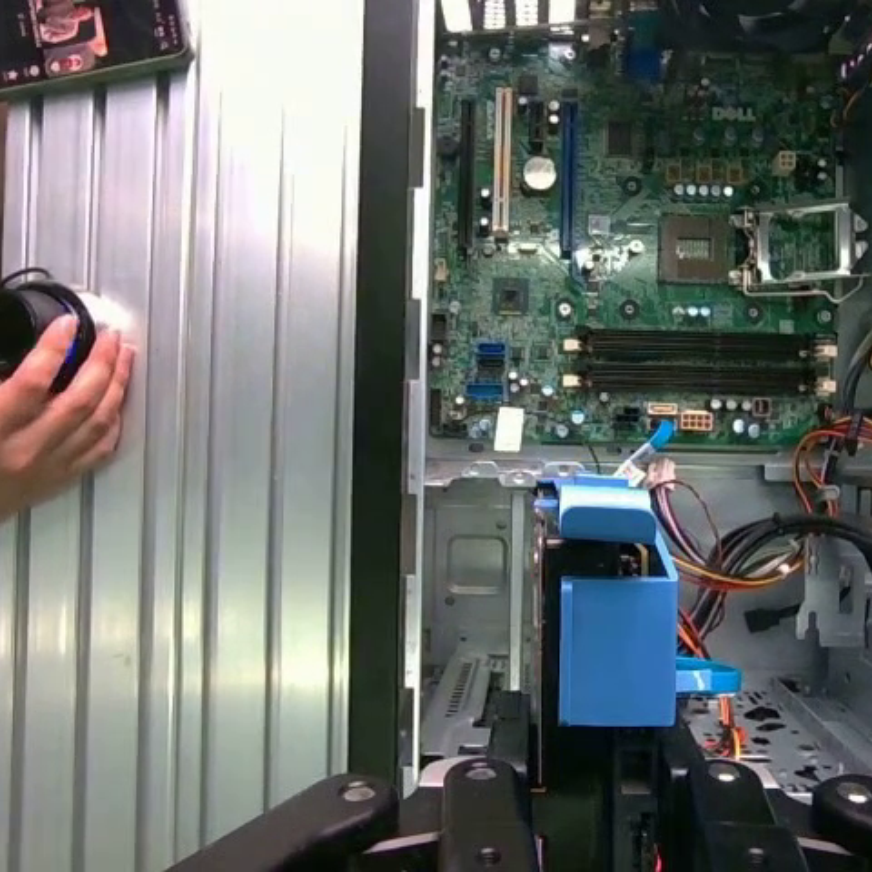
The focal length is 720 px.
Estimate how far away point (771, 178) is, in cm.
43.0
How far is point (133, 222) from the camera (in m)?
0.45
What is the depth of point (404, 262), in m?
0.27
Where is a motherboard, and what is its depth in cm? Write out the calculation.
Position in the image: (607, 177)
Opposite edges: (629, 443), (639, 51)
Size in the image = sqrt((639 - 629)^2 + (443 - 51)^2) = 392 px
Actual size: about 23.3 cm
Distance from the camera = focal length * actual size / size in the image = 720 * 23.3 / 392 = 42.8 cm
